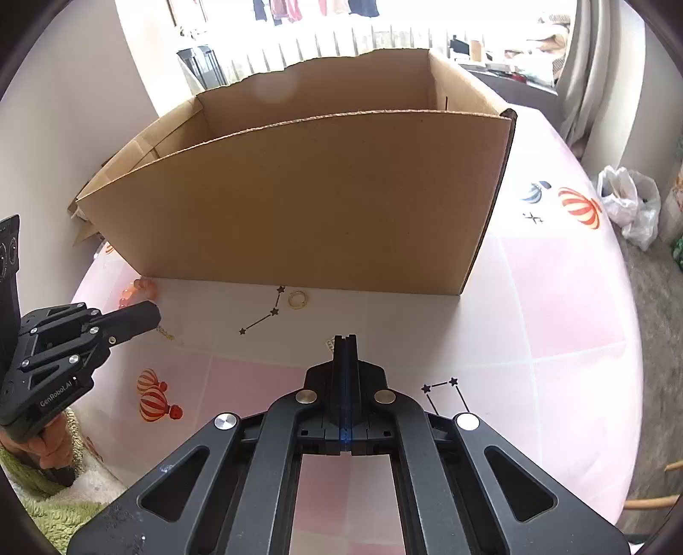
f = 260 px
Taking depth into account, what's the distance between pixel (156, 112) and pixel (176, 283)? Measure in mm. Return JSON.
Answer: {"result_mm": 1002}
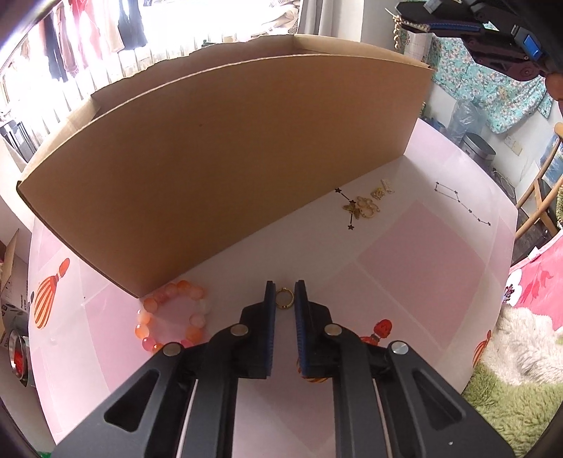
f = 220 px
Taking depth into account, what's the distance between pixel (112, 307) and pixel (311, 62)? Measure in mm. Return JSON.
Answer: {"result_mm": 197}
